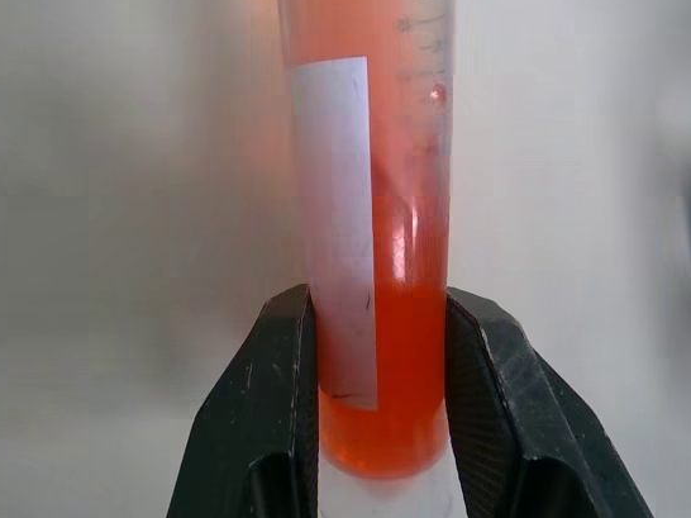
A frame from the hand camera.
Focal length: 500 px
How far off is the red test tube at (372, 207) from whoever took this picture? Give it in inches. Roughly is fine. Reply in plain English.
Relative to the camera, the red test tube at (372, 207) sits at a depth of 3 in.

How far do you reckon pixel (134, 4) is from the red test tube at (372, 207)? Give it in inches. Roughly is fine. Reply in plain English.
The vector from pixel (134, 4) to the red test tube at (372, 207) has a length of 3 in.

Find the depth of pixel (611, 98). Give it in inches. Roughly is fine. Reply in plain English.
Pixel (611, 98) sits 6 in from the camera.

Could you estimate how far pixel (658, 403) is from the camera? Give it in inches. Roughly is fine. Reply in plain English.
The camera sees pixel (658, 403) at a depth of 6 in.

